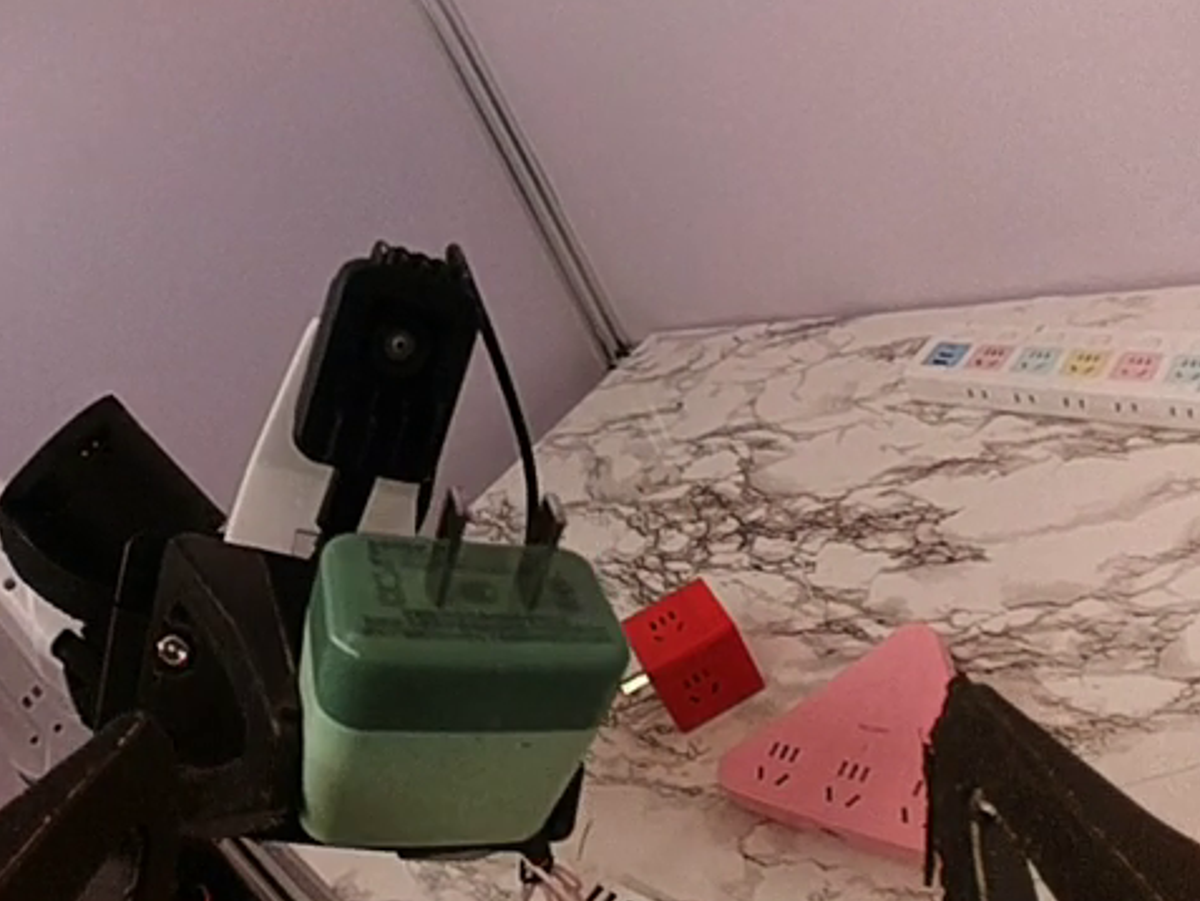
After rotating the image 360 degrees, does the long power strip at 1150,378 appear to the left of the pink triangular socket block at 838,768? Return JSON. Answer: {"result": "no"}
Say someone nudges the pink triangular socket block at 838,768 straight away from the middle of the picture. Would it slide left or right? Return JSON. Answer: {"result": "right"}
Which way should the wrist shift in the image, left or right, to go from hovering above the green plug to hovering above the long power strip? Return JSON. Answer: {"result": "right"}
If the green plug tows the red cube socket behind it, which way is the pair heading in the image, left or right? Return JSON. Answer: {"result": "left"}
